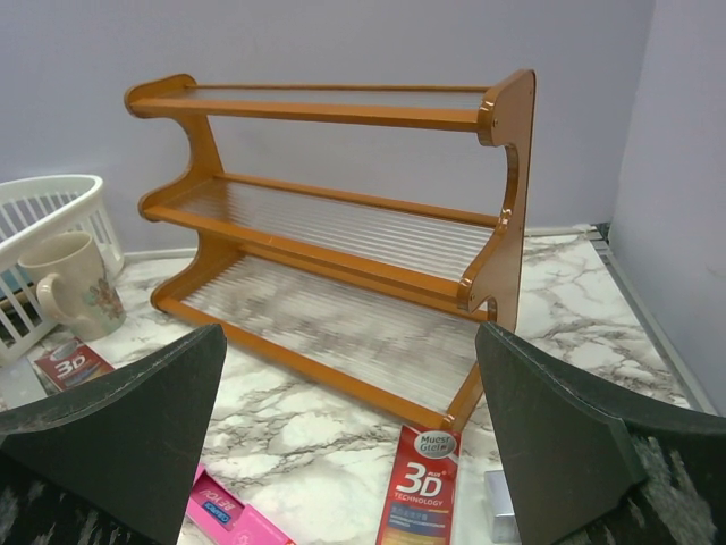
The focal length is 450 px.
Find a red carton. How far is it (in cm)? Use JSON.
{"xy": [416, 517], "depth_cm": 34.8}
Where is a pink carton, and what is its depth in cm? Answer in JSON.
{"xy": [228, 521], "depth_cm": 37.1}
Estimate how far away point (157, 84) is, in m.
0.59
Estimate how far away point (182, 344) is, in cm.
12.2
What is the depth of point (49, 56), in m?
0.68
